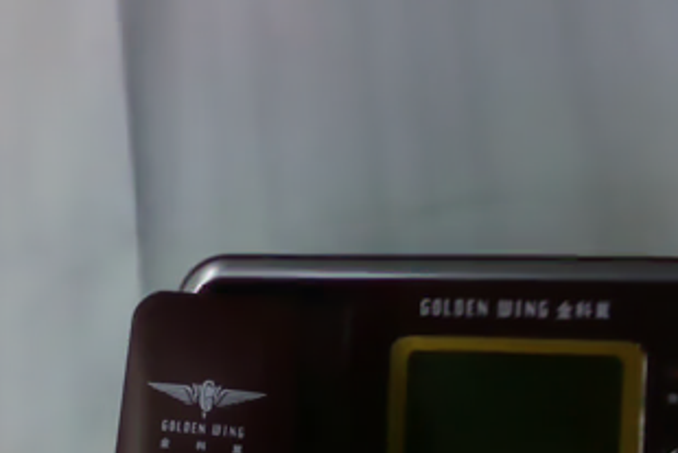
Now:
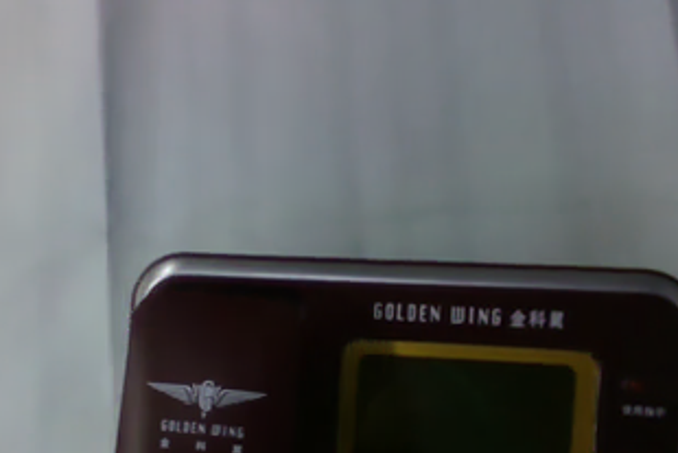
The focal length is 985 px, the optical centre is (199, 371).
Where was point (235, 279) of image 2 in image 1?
[278, 279]
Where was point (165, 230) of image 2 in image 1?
[192, 232]
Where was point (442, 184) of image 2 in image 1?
[469, 179]
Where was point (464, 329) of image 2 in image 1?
[512, 322]
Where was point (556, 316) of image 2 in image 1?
[602, 306]
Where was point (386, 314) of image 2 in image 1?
[433, 309]
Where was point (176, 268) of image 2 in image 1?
[219, 270]
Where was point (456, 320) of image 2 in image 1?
[503, 314]
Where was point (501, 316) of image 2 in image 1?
[548, 308]
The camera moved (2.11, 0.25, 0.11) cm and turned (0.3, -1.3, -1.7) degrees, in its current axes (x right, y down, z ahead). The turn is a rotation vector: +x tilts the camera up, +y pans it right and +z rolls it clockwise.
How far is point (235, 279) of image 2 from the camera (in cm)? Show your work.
In image 1: (278, 279)
Lens distortion: small
Without the rotation = (278, 279) rotated by (-0.3, 1.3, 1.7) degrees = (303, 287)
Parallax in x = 303 - 235 = 68 px
Pixels from centre = 303 - 199 = 104 px
Depth = (focal length * move right - pixels from centre * move ahead) / parallax = (985 * 2.11 - 104 * 0.11) / 68 = (2078.35 - 11.44) / 68 = 2066.91 / 68 = 30.4 cm
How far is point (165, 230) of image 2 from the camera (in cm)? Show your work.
In image 1: (192, 232)
Lens distortion: small
Without the rotation = (192, 232) rotated by (-0.3, 1.3, 1.7) degrees = (218, 237)
Parallax in x = 218 - 165 = 53 px
Pixels from centre = 218 - 199 = 19 px
Depth = (focal length * move right - pixels from centre * move ahead) / parallax = (985 * 2.11 - 19 * 0.11) / 53 = (2078.35 - 2.09) / 53 = 2076.26 / 53 = 39.2 cm
